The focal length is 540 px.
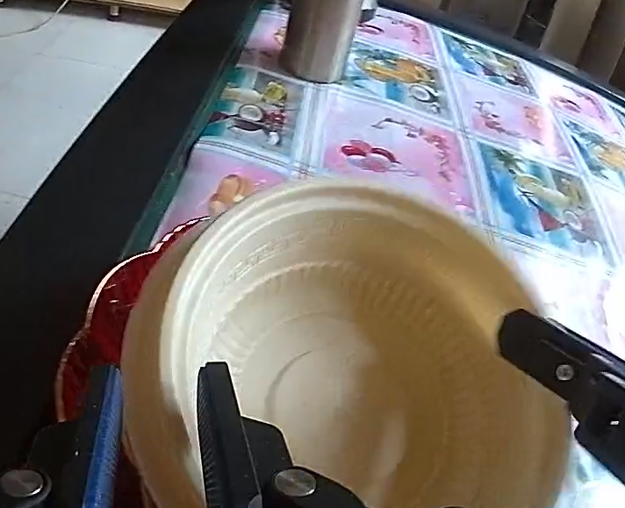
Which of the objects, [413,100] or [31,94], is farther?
[31,94]

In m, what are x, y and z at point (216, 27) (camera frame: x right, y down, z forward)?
(-0.090, -0.234, 0.520)

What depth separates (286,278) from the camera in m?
0.20

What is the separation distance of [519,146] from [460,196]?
14.7 centimetres

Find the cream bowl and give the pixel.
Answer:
[362,365]

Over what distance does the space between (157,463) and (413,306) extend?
0.393 ft

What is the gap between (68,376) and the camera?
178 millimetres

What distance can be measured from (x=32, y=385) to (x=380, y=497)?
15.7cm

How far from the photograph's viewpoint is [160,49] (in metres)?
0.46

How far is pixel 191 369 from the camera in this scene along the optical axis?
14.7cm

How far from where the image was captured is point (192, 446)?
0.12m

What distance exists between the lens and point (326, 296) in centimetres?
20.6

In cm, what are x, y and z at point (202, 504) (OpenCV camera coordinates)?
(-2.3, 5.9, 11.6)

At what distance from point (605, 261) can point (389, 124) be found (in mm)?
228

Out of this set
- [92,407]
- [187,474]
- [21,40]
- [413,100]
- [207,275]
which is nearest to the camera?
[92,407]

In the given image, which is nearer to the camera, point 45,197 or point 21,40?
point 45,197

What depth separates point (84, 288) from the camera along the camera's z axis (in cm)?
26.0

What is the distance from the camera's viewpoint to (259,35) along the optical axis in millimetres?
533
